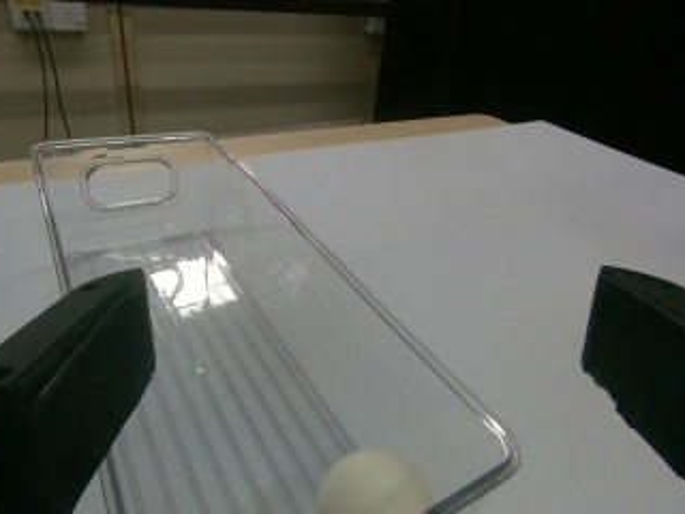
range to the ball at pixel (373, 485):
15.2 cm
the surface at (634, 22) ↔ the ball at pixel (373, 485) distance:
112.1 cm
additional distance the surface at (435, 67) beyond the surface at (671, 150):
53.7 cm
3D dist the surface at (668, 425) to the surface at (671, 150):
106.1 cm
the surface at (527, 275) to the surface at (200, 363) depth separation:
11.5 cm
